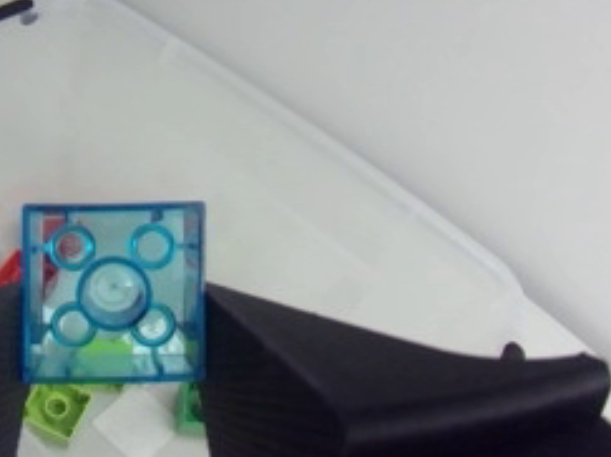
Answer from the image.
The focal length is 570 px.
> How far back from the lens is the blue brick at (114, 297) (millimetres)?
It's 89 mm away.
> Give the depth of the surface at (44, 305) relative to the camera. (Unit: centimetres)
I'd estimate 8.7 cm.
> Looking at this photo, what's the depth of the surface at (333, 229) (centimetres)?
The depth is 27.1 cm.
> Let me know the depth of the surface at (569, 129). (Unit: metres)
0.449 m.
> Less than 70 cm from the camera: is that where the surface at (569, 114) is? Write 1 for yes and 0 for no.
1
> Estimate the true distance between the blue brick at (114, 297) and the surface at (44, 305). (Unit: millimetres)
Around 12 mm.
